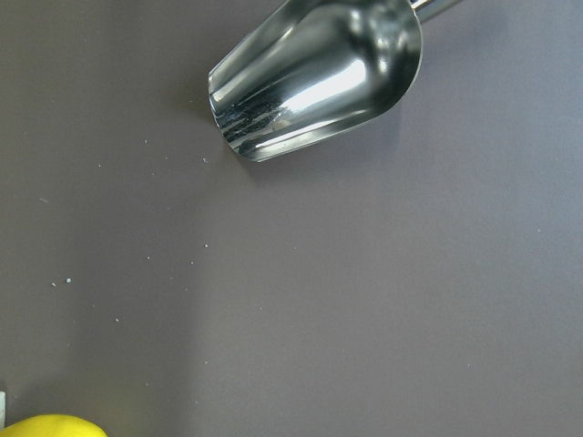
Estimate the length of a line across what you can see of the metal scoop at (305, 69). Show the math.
Actual size ≈ 14.7 cm
Endpoints: (211, 106), (419, 26)
Size in the image = √((419 − 211)² + (106 − 26)²) = 223 px
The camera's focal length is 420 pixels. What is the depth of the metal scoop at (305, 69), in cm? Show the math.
Distance from the camera = focal length × actual size ÷ size in the image = 420 × 14.7 ÷ 223 = 27.7 cm
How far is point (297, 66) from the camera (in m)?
0.283
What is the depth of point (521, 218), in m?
0.320
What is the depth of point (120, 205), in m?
0.306
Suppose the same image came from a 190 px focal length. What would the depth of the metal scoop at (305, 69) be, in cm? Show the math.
Distance from the camera = focal length × actual size ÷ size in the image = 190 × 14.7 ÷ 223 = 12.5 cm
